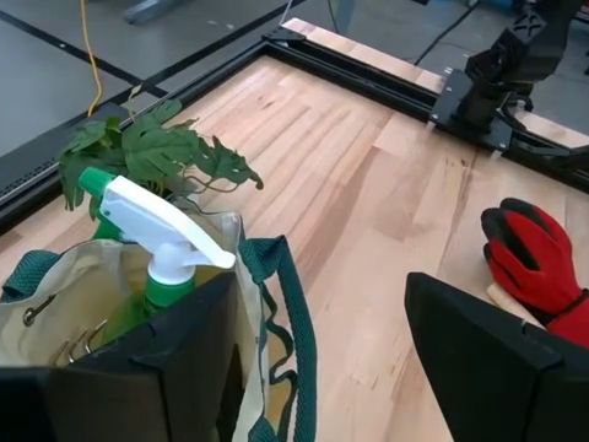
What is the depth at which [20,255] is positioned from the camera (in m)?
0.360

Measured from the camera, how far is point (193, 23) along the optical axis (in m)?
2.521

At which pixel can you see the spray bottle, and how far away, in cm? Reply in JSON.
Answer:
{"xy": [157, 240], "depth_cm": 20.4}

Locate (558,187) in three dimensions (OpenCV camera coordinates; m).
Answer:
(0.392, -0.050, 0.592)

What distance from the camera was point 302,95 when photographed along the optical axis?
0.624 metres

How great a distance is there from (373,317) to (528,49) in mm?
391

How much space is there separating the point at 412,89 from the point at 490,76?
0.441 ft

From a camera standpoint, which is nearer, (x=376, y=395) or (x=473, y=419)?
(x=473, y=419)

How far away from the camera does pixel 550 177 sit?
0.604m

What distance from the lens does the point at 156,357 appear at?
62mm

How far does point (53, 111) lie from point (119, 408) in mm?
2088

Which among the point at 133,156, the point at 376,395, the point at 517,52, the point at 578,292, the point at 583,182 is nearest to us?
the point at 133,156

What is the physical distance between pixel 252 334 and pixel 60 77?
7.199ft

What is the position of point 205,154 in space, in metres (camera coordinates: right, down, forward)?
(-0.078, -0.058, 0.344)

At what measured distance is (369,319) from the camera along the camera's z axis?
0.389 meters

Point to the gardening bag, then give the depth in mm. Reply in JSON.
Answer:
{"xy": [52, 289], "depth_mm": 203}

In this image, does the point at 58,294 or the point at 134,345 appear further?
the point at 58,294

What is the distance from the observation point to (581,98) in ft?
9.401

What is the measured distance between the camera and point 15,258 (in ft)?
1.174
